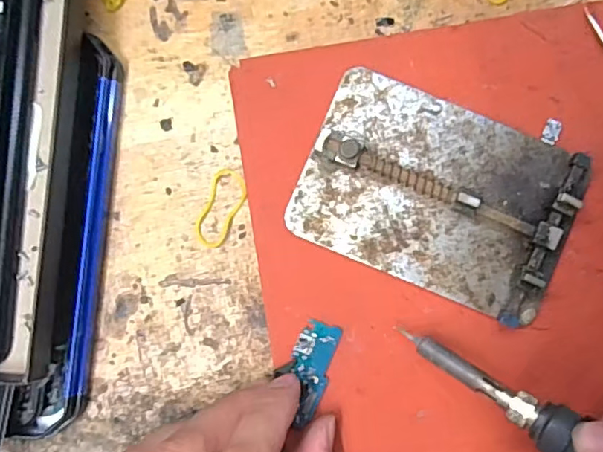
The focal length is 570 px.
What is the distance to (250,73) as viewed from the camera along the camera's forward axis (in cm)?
25.9

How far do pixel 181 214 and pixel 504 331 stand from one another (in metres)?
0.15

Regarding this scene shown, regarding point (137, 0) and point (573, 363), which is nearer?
point (573, 363)

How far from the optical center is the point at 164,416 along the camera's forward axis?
25.9 centimetres

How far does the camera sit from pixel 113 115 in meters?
0.26

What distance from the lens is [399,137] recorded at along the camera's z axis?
9.74 inches

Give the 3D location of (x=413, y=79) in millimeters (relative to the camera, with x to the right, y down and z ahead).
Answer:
(50, -65, 250)

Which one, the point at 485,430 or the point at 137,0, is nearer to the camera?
the point at 485,430

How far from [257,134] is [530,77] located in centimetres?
12.5

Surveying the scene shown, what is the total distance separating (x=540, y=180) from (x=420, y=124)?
0.192 ft

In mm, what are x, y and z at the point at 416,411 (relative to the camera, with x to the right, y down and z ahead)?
(51, 81, 242)

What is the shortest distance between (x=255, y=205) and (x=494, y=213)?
0.10 m

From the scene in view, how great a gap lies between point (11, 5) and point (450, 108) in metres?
0.18

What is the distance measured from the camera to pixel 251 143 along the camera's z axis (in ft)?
0.84

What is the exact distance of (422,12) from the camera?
258 millimetres

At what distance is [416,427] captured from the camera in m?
0.24

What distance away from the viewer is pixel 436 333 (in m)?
0.24

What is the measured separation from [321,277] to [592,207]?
0.12m

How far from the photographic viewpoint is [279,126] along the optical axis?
0.833 ft

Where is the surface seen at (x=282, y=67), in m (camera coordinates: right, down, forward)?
(-0.008, -0.071, 0.257)
